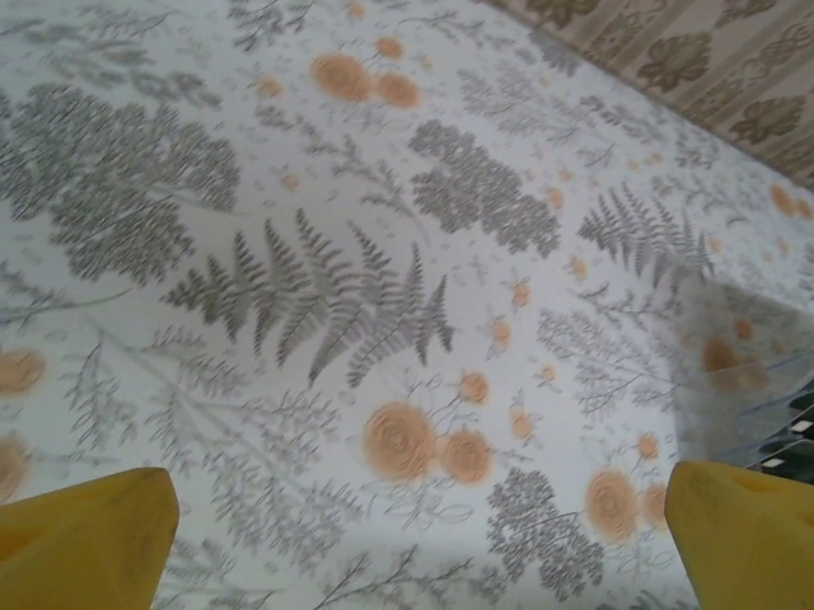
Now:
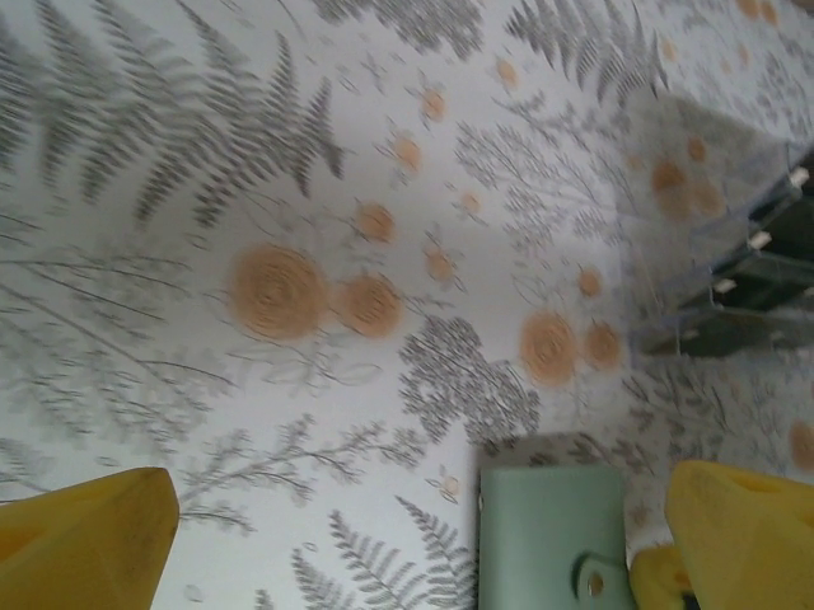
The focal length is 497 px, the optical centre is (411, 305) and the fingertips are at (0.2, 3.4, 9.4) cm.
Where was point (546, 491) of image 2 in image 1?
out of view
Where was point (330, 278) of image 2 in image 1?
[438, 432]
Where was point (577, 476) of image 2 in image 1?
out of view
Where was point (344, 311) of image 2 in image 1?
[447, 459]
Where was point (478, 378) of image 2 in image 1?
[552, 526]
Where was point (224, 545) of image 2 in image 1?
out of view
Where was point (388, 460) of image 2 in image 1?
[475, 593]
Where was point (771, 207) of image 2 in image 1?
[809, 400]
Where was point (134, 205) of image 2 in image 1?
[308, 368]
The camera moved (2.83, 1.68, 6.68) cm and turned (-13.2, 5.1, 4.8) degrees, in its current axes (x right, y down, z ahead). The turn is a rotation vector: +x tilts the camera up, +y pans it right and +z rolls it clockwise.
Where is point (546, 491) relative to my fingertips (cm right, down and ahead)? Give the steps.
In image 1: out of view, so can't triangulate
Estimated depth ≈ 22.3 cm
Right of the camera = (x - centre x) × depth / focal length = (546 - 411) × 22.3 / 497 = 6.1 cm
Down from the camera = (y - centre y) × depth / focal length = (491 - 305) × 22.3 / 497 = 8.3 cm
Offset = (right, down, depth) - fingertips = (6.1, 8.3, 22.3) - (0.2, 3.4, 9.4) = (5.9, 4.9, 12.9) cm
Is that point where the fingertips would close? no
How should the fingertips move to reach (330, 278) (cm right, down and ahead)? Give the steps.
In image 1: (438, 432)
Lens distortion: small
Corrected for the turn = (438, 432) rotated by (13.2, -5.1, -4.8) degrees = (399, 314)
Disparity in x = 399 - 330 = 69 px
Pixels from centre = 399 - 411 = -12 px
Depth = (focal length × move right - pixels from centre × move ahead) / disparity = (497 × 2.83 - (-12) × 6.68) / 69 = (1406.51 - (-80.16)) / 69 = 1486.67 / 69 = 21.5 cm
Right of the camera = (x - centre x) × depth / focal length = (330 - 411) × 21.5 / 497 = -3.5 cm
Down from the camera = (y - centre y) × depth / focal length = (278 - 305) × 21.5 / 497 = -1.2 cm
Offset = (right, down, depth) - fingertips = (-3.5, -1.2, 21.5) - (0.2, 3.4, 9.4) = (-3.7, -4.6, 12.1) cm
Is that point where the fingertips would close? no
